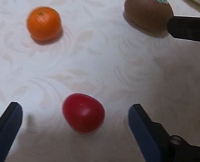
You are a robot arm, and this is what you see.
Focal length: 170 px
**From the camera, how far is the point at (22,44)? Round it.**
17 cm

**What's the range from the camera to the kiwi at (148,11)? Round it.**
17 cm

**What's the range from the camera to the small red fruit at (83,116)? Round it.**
13 cm

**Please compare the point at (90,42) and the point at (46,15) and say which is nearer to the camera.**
the point at (46,15)

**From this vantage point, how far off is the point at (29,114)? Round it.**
14 cm

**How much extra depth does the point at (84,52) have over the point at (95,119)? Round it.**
4 cm

